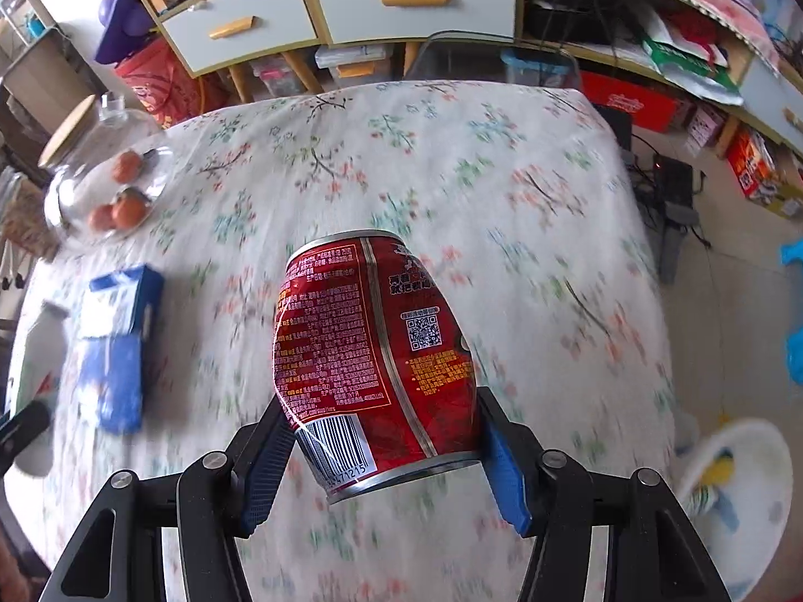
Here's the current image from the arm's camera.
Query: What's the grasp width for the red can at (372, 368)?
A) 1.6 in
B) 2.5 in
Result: B) 2.5 in
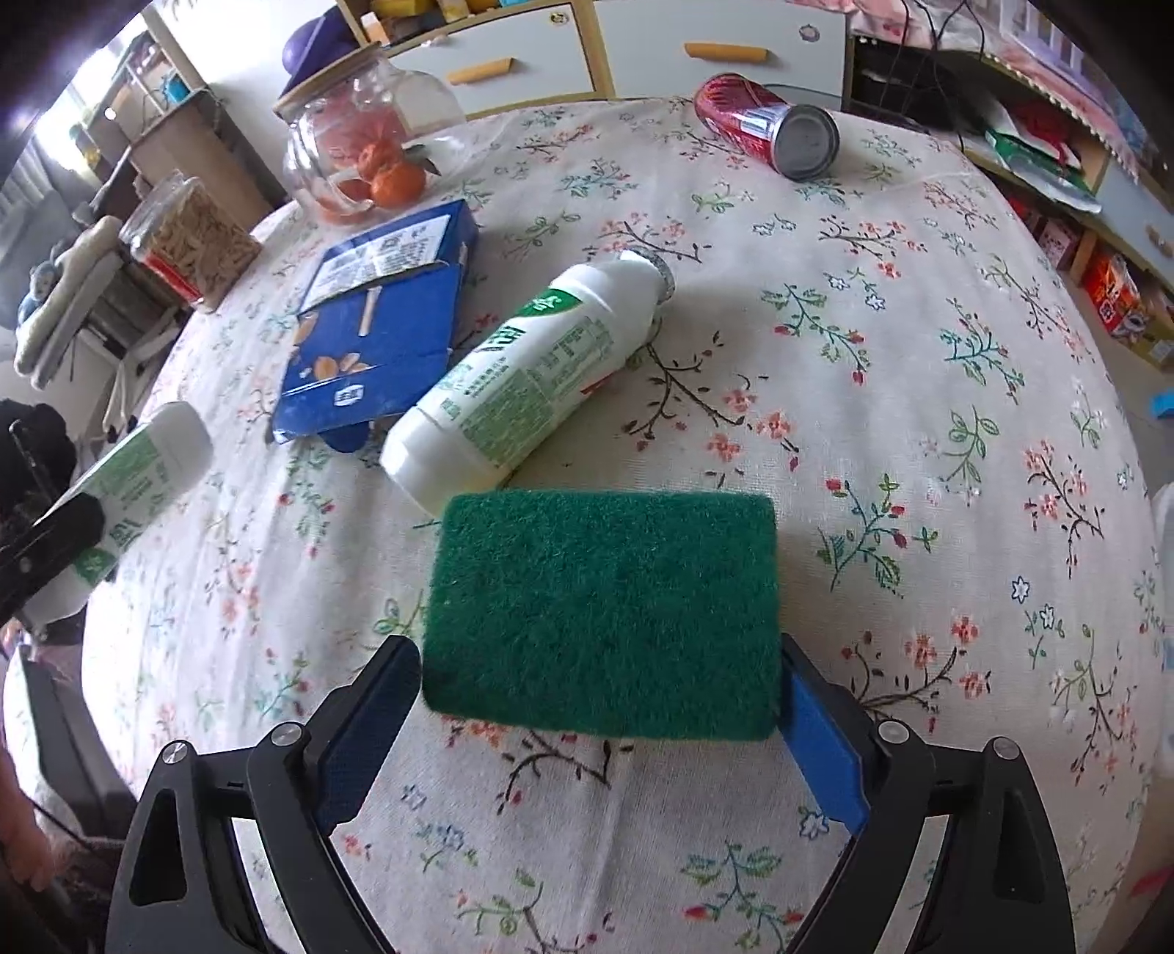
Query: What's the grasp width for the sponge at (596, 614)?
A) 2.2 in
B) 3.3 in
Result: A) 2.2 in
